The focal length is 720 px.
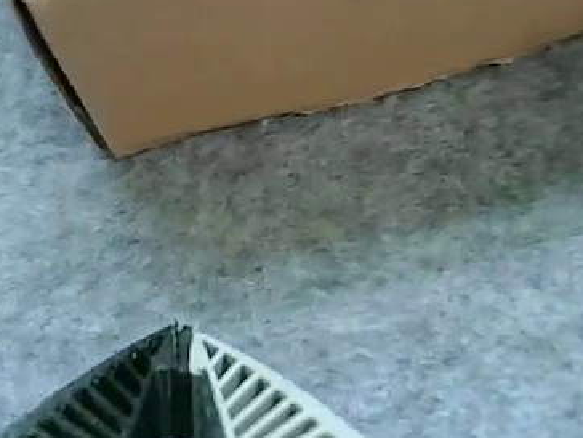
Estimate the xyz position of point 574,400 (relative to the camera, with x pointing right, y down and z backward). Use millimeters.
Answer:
(54, 35, -144)

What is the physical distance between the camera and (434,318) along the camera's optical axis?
0.152 metres

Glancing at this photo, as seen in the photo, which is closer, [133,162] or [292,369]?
[292,369]

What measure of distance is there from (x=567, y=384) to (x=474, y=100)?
6.5cm

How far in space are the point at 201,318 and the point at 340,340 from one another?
0.030 metres

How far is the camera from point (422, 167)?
166mm

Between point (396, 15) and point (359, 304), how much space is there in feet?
0.194

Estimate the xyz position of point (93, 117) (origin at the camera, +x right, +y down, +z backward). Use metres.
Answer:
(-0.042, -0.022, -0.152)

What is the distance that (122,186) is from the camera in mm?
169

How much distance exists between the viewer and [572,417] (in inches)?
5.62

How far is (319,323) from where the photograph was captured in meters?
0.153

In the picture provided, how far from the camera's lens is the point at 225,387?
108 millimetres

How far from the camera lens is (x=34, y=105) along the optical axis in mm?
180

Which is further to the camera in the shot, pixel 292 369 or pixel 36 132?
pixel 36 132

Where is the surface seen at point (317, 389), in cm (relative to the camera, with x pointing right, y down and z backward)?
(0.5, 3.5, -14.8)

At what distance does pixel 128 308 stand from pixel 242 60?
0.059 meters

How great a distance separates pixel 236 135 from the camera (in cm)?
17.2

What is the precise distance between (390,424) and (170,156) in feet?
0.257

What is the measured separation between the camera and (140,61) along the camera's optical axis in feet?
0.455

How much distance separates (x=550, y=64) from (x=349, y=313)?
0.244 ft
